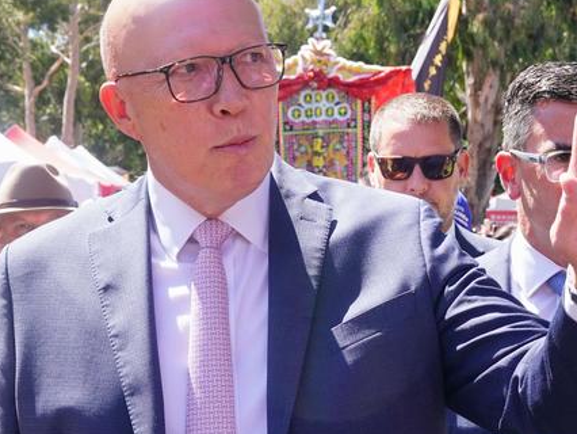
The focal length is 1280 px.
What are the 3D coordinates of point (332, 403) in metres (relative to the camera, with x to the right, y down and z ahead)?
(0.07, 0.30, 2.05)

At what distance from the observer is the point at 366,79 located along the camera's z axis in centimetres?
1189

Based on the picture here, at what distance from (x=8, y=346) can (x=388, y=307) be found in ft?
2.22

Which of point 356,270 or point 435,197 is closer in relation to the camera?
point 356,270

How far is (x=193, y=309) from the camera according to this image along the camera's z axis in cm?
222

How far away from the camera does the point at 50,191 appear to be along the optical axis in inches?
208

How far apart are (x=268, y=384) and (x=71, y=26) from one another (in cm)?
4227

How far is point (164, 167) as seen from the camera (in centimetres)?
235

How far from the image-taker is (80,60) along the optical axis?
45966 millimetres

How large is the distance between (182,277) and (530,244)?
48.6 inches

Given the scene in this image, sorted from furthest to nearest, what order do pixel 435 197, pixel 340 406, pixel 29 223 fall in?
pixel 29 223 > pixel 435 197 > pixel 340 406

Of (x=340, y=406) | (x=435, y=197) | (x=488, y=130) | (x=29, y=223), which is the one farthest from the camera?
(x=488, y=130)

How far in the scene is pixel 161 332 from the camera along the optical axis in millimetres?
2228

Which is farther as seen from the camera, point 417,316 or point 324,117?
point 324,117

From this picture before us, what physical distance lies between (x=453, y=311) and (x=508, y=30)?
2613cm

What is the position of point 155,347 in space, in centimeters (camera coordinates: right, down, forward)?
(-22, 22, 217)

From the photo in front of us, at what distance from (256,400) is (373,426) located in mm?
208

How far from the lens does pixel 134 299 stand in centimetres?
222

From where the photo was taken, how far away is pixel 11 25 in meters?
44.5

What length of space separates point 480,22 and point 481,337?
25.9m

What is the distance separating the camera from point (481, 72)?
1119 inches

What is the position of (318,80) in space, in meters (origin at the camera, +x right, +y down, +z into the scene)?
(0.29, -1.25, 12.01)
